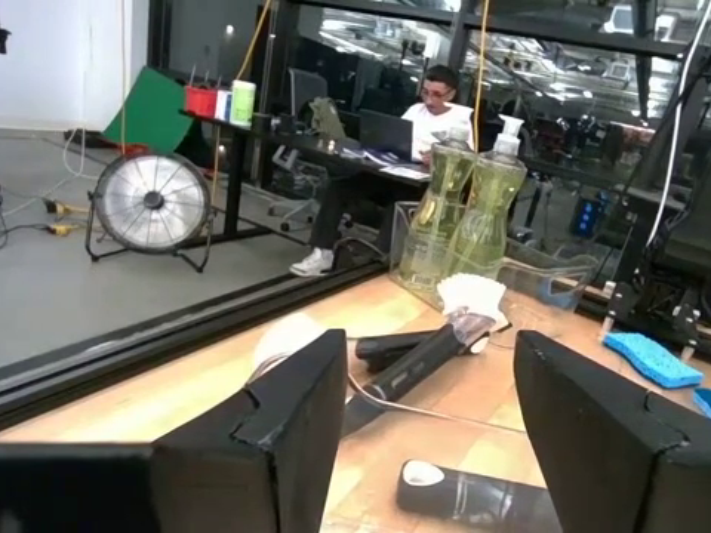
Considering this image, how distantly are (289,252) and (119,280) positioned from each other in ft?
3.833

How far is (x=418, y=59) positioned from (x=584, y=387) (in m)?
4.075

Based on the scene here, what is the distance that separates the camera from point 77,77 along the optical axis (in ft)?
16.434

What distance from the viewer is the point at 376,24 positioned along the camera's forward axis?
385.2 cm

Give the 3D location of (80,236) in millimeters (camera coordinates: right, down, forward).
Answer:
(-1674, -185, 3043)

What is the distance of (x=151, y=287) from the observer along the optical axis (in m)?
2.580

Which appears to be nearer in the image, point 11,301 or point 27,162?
point 11,301

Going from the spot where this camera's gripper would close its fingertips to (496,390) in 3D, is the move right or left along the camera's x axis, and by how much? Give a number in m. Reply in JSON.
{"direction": "right", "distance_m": 0.118}

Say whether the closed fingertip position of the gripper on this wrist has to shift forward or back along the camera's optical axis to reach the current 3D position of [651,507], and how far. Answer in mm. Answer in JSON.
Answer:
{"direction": "back", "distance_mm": 52}

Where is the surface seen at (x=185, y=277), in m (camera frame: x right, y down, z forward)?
(-0.950, 0.063, 2.775)

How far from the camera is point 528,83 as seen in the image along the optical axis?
3370mm

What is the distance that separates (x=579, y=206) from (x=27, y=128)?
16.728 feet

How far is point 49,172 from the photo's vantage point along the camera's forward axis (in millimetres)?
4094

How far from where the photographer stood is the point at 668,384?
1.741ft

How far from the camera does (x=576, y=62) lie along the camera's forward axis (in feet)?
10.499

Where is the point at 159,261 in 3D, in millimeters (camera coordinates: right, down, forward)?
(-1147, -30, 2902)

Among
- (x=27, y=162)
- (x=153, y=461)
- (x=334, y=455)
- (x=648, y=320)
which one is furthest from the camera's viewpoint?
(x=27, y=162)

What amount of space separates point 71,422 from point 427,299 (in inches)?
16.23

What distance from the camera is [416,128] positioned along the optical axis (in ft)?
8.584

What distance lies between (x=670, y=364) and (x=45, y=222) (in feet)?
11.446

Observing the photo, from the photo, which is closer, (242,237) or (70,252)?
(70,252)

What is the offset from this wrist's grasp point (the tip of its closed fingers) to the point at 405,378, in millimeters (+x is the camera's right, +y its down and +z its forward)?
(23, 72, 283)

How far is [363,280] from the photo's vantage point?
2.120ft

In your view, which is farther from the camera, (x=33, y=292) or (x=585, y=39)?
(x=585, y=39)

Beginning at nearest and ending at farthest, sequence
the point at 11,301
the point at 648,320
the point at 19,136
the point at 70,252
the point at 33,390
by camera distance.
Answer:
the point at 33,390 → the point at 648,320 → the point at 11,301 → the point at 70,252 → the point at 19,136

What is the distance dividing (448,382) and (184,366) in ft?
0.769

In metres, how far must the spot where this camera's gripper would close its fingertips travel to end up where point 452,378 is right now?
0.368
